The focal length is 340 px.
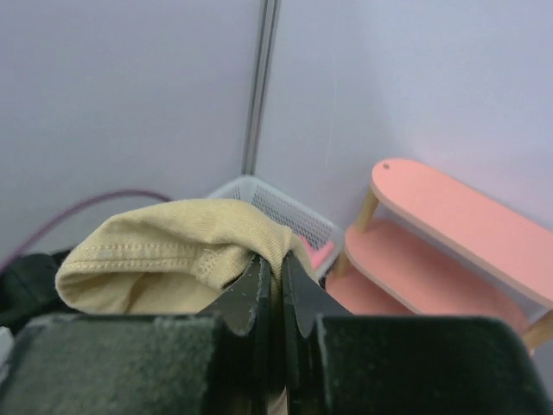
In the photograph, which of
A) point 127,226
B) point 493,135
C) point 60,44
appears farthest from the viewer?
point 493,135

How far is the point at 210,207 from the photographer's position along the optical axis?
13.8 centimetres

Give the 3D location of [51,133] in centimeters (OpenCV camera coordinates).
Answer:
(-37.1, -12.6, 54.4)

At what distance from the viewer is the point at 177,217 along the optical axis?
136 millimetres

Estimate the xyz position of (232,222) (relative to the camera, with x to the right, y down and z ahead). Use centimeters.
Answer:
(-1.9, 0.4, 13.1)

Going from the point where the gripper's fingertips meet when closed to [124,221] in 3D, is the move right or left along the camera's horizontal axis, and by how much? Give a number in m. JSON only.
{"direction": "left", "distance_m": 0.061}

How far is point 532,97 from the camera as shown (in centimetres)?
52.9

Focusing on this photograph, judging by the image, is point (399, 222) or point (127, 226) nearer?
point (127, 226)

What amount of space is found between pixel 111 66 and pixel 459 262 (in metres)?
0.770

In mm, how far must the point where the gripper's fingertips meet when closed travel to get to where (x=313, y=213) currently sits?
773

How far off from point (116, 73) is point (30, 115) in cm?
14.8

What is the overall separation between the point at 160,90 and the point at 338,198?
1.578ft

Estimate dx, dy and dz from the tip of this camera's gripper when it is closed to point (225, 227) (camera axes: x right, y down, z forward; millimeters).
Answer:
(-19, -13, -18)

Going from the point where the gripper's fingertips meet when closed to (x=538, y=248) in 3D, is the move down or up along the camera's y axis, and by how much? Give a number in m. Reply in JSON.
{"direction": "down", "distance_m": 0.041}

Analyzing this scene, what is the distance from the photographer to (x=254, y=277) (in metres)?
0.106

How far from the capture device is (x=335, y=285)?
831 millimetres

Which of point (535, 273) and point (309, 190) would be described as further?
point (309, 190)

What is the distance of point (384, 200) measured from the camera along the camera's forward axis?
23.02 inches

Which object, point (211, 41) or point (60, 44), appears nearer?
point (60, 44)

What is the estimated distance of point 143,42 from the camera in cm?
57.7

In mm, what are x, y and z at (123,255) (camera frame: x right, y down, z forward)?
(-63, 18, 137)

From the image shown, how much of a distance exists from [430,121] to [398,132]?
6.7 cm

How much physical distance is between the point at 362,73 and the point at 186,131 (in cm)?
40.0

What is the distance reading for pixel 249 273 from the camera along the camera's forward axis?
11.0 centimetres

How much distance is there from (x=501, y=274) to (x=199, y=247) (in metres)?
0.511

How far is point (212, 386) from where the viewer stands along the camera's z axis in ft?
0.111

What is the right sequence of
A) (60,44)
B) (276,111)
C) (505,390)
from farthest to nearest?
(276,111) > (60,44) > (505,390)
